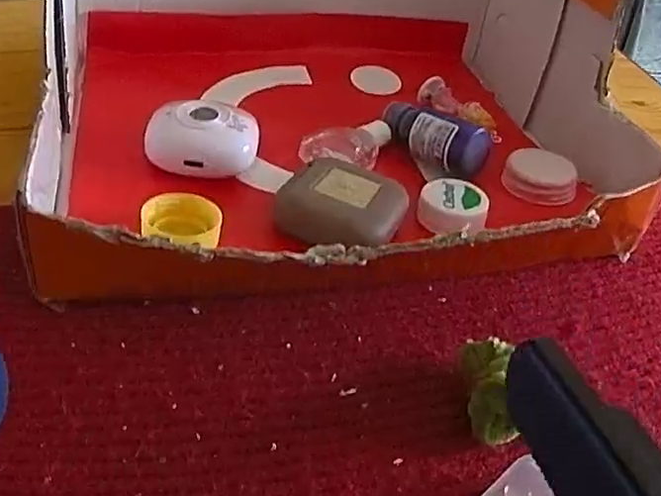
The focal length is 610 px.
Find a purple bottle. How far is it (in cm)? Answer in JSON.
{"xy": [437, 139], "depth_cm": 27.7}
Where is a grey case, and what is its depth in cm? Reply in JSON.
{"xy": [340, 203], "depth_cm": 22.9}
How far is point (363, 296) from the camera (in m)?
0.225
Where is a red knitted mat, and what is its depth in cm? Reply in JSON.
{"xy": [155, 434], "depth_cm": 17.0}
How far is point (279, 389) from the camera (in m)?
0.189
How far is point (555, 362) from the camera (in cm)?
9.0
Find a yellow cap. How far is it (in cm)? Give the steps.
Pixel: (182, 221)
Edge pixels: (139, 211), (221, 226)
Size in the image = sqrt((221 - 139)^2 + (226 - 211)^2) = 83 px
Actual size ≈ 3.1 cm
Depth = focal length * actual size / size in the image = 610 * 3.1 / 83 = 22.8 cm
